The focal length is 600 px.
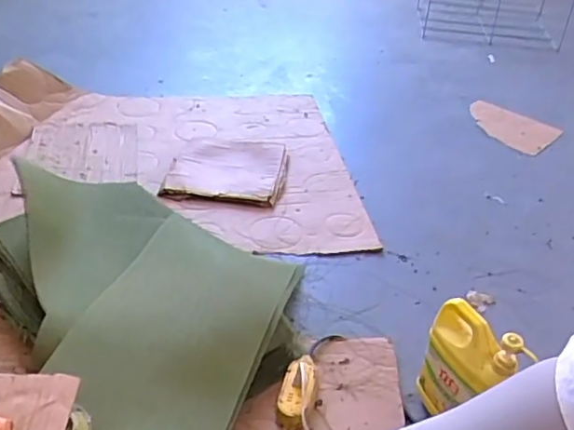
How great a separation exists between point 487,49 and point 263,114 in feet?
3.510

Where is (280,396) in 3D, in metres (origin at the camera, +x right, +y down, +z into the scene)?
(-0.011, 0.291, 0.958)

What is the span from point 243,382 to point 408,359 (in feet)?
0.992

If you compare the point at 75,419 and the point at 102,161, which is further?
the point at 102,161

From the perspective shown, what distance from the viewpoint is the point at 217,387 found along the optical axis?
95.6 cm

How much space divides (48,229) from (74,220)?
2.08 inches

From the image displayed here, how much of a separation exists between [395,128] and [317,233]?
0.566m

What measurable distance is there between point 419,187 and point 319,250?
383 mm

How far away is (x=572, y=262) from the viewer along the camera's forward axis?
1.302 meters

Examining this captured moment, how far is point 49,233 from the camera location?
1.115 metres

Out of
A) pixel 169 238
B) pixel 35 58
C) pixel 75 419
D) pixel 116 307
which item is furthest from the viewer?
pixel 35 58

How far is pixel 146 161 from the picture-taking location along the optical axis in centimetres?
153.0

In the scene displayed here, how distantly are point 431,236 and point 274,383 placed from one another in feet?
1.751

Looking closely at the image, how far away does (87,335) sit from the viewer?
95.2cm

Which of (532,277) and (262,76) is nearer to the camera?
(532,277)

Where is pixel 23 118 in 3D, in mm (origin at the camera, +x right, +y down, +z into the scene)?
(-684, -251, 1594)

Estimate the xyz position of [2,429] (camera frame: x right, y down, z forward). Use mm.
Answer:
(-241, 182, 520)

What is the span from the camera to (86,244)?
1.144 metres

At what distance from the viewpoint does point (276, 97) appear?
1.854m

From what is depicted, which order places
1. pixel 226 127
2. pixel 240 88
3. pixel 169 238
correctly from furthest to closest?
pixel 240 88 → pixel 226 127 → pixel 169 238

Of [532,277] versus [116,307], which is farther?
[532,277]

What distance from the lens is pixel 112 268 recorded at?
3.755 ft

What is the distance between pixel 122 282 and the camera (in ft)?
3.530
